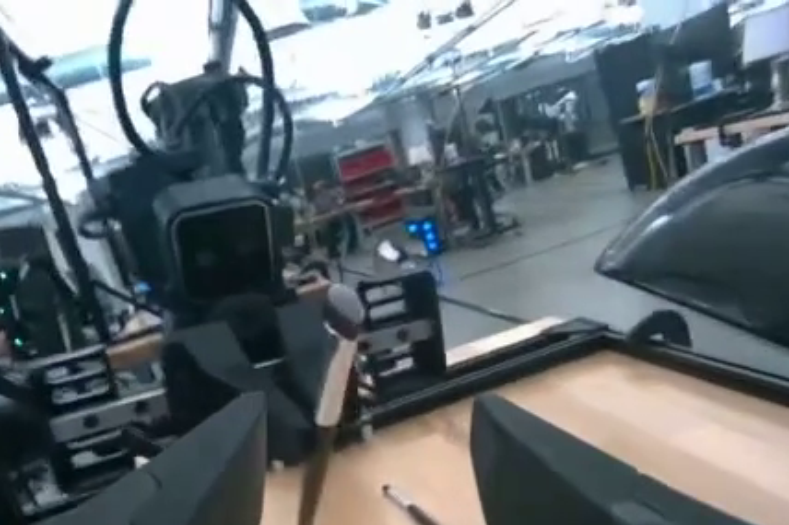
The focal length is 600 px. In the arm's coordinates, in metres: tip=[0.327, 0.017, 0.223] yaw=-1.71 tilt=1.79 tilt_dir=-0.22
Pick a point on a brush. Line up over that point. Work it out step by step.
Brush: pixel (424, 520)
Going straight down, the gripper lands: below the picture
Offset right in the picture ~ 0.022 m
Offset up in the picture ~ 0.356 m
Picture right, in the arm's axes = (cos(yaw), sin(yaw)) = (cos(-1.71), sin(-1.71)) = (-0.139, -0.990)
Picture up, in the arm's axes = (-sin(yaw), cos(yaw)) = (0.990, -0.139)
Move = offset right * picture right + offset up * picture up = 0.022 * (-0.139, -0.990) + 0.356 * (0.990, -0.139) = (0.349, -0.071) m
New position = tip + move = (0.327, 0.017) + (0.349, -0.071) = (0.676, -0.054) m
Length of the move = sqrt(0.349**2 + (-0.071)**2) = 0.356 m
Lined up to begin with (within 0.02 m)? 0.356 >= 0.02, so no
